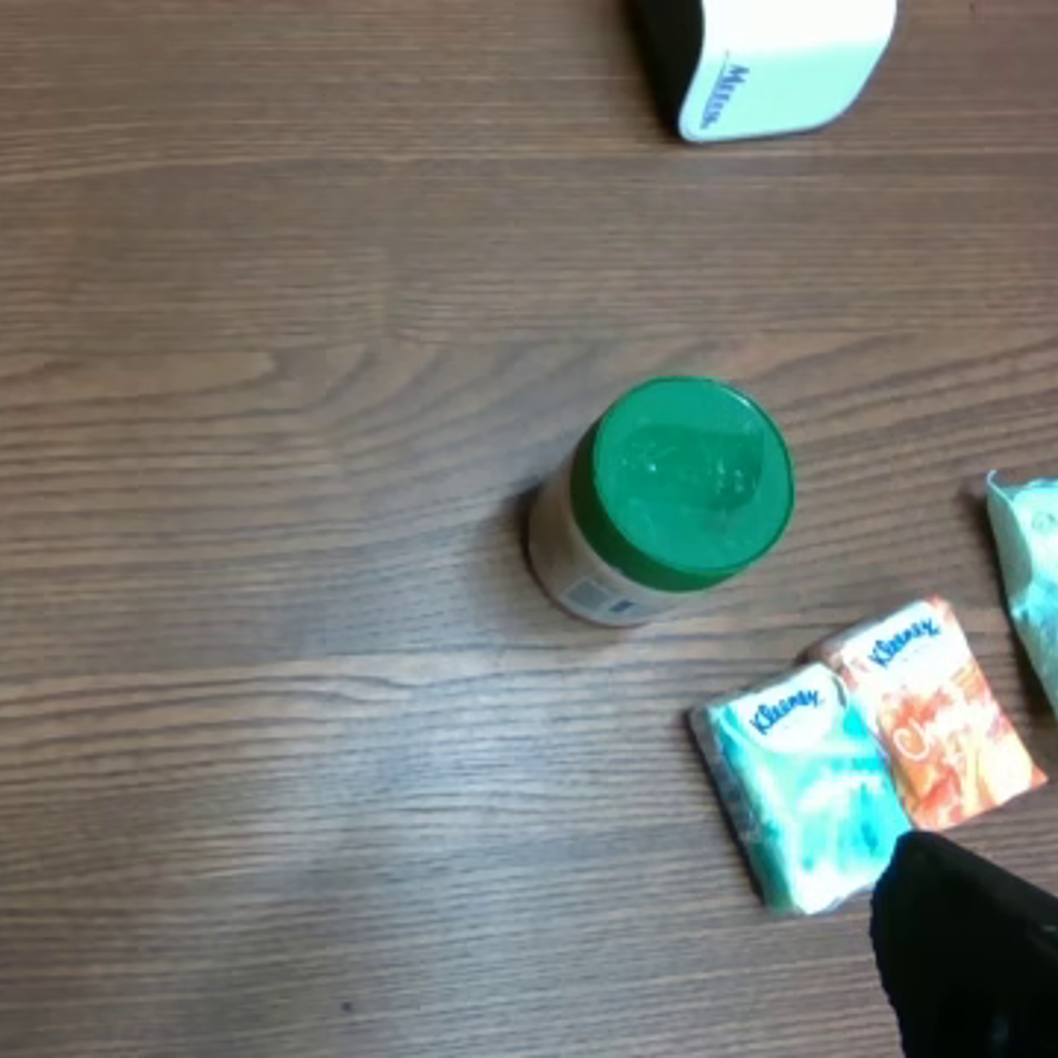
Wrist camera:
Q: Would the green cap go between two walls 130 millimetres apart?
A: yes
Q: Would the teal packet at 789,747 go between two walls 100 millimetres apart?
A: yes
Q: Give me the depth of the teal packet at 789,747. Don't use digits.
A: three hundred twenty-eight millimetres
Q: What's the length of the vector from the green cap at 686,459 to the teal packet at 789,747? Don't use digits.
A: one hundred twelve millimetres
